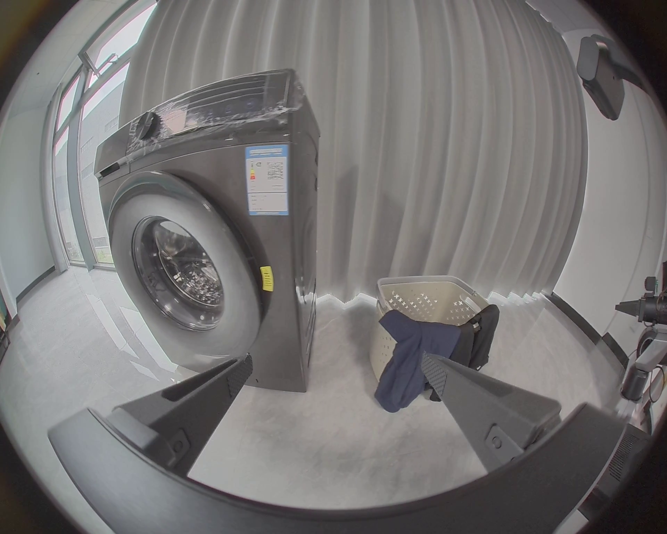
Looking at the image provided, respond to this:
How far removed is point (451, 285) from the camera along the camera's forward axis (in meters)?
0.66

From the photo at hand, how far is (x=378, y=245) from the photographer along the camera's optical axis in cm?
94.9

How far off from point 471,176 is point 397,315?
846 millimetres

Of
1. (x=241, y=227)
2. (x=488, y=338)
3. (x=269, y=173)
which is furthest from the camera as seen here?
(x=488, y=338)

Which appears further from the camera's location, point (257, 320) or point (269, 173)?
point (257, 320)

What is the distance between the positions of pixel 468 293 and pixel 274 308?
0.68 m

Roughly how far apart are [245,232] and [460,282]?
2.456 ft

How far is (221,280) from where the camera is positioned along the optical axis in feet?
1.04

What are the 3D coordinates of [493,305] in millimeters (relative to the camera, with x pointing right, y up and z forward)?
(528, -128, 467)

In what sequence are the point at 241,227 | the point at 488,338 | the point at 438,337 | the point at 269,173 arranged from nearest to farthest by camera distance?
1. the point at 269,173
2. the point at 241,227
3. the point at 438,337
4. the point at 488,338

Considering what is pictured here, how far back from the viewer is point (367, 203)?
826mm

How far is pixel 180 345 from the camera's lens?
1.541 ft

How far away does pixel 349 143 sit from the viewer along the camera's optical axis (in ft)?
2.26

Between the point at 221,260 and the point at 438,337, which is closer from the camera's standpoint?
the point at 221,260

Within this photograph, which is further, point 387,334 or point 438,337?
point 387,334

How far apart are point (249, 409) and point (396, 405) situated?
0.48 m

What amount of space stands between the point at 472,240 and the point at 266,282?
3.634 feet

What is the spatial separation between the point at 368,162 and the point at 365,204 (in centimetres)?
19.6

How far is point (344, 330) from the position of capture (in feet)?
2.81

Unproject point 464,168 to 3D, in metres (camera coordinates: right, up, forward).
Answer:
(0.677, 0.505, 0.732)

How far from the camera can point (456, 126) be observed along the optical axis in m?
0.60

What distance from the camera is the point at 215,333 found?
38.8cm

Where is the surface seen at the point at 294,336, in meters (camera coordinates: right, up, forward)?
(-0.091, -0.163, 0.406)
